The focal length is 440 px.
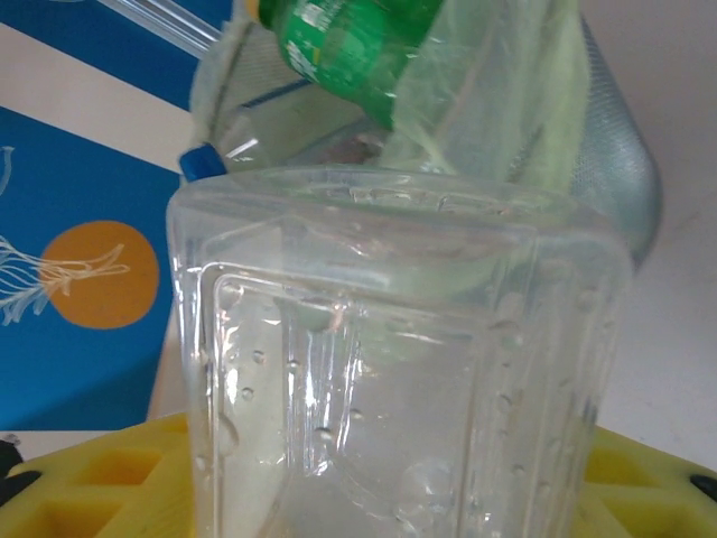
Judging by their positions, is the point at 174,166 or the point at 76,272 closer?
the point at 76,272

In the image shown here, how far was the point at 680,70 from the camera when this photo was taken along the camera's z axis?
0.364 m

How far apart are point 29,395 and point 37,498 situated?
0.662m

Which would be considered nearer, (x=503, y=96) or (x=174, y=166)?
(x=503, y=96)

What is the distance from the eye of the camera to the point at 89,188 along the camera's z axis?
0.633 m

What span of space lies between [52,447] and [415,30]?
677mm

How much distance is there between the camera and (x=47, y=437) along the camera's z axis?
0.588m

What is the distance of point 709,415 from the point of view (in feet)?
0.976

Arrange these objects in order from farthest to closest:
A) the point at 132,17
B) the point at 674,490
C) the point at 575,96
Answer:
the point at 132,17 > the point at 575,96 > the point at 674,490

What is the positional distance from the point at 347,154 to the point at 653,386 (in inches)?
11.09

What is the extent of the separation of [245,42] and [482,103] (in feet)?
0.862

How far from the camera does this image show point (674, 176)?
34.8 cm

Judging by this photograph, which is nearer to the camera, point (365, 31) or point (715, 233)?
point (365, 31)

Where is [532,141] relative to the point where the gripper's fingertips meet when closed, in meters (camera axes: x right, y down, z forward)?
(0.074, -0.088, 0.092)

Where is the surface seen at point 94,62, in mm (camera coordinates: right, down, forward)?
(-385, -304, 641)

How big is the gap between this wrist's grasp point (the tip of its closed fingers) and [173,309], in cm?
69.0

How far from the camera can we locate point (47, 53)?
60.1cm

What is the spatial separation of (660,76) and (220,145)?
14.68 inches

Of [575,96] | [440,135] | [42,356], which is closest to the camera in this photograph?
[440,135]

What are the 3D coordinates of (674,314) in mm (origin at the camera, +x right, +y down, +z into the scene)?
(238, 34, 325)

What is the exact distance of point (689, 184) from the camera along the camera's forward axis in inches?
13.33

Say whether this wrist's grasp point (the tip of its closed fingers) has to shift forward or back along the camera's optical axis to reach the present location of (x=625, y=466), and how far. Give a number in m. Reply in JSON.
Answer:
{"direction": "back", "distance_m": 0.024}

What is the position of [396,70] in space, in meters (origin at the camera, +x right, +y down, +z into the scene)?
(0.023, -0.114, 0.252)

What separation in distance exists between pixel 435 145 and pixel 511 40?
43mm

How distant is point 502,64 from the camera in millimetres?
142

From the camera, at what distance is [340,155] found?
298mm

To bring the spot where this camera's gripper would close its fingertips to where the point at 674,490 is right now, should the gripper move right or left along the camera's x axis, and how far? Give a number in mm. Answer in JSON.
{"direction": "right", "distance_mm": 43}
